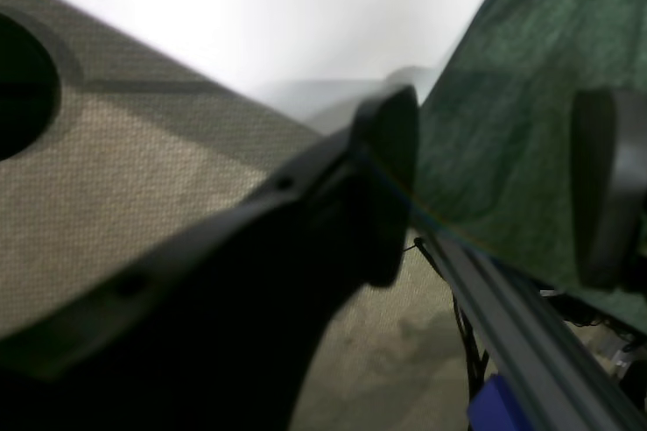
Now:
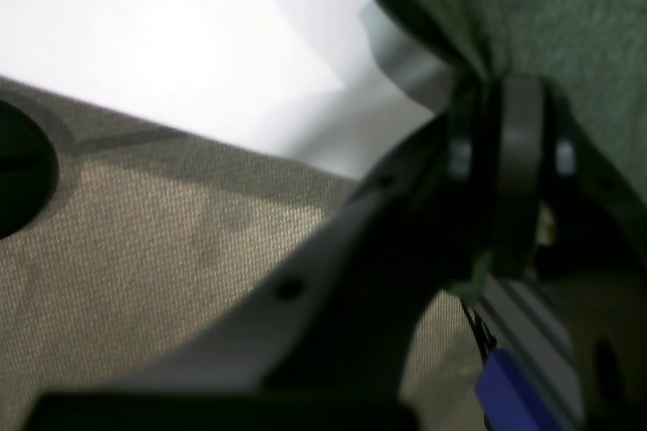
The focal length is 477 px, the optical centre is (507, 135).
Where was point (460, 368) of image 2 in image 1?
[423, 372]
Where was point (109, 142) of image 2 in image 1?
[118, 86]
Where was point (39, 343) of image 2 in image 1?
[2, 276]
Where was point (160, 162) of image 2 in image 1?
[166, 115]
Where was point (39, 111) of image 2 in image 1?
[53, 42]
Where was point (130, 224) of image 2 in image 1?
[122, 172]
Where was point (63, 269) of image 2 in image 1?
[43, 205]
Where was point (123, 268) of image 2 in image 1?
[104, 215]
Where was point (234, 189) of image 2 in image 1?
[234, 156]
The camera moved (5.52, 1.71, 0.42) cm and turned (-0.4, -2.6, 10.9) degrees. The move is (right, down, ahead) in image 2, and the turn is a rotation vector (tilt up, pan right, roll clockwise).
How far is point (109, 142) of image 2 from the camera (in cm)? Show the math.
Match in image 1: (118, 86)
Lens distortion: small
With the camera's turn undone = (118, 86) rotated by (0.4, 2.6, -10.9) degrees = (150, 154)
Parallax in x = 150 - 109 = 41 px
Pixels from centre = 150 - 507 = -357 px
Depth = (focal length · move right - pixels from centre · move ahead) / parallax = (477 · 5.52 - (-357) · 0.42) / 41 = (2633.04 - (-149.94)) / 41 = 2782.98 / 41 = 67.9 cm
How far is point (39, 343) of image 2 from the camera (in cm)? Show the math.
Match in image 1: (2, 276)
Lens distortion: too large to triangulate
Estimated depth ≈ 68.8 cm
